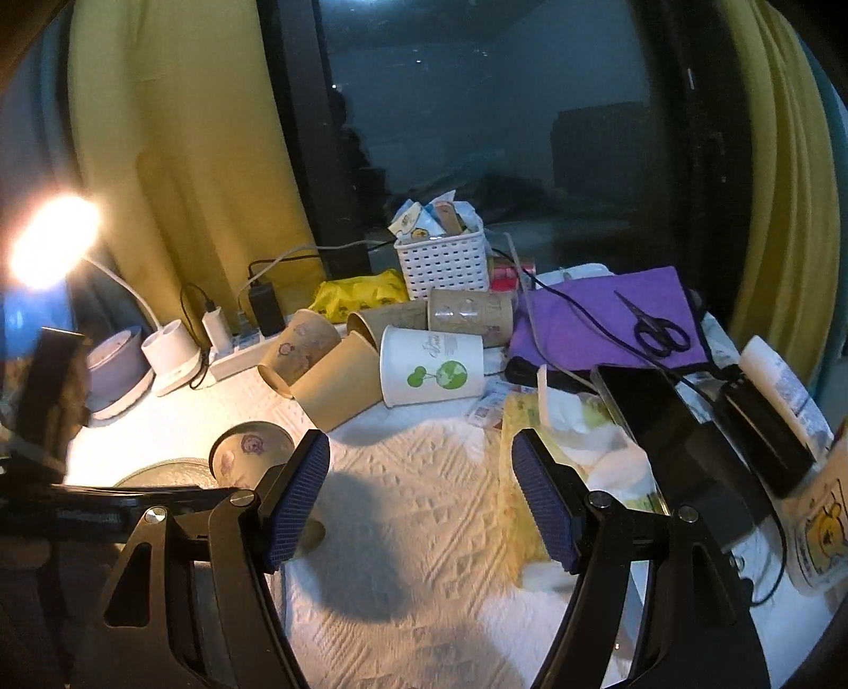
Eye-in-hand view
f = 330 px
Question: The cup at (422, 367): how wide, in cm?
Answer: ~5.8 cm.

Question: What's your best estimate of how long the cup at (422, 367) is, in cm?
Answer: ~8.3 cm.

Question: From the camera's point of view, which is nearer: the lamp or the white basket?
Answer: The white basket.

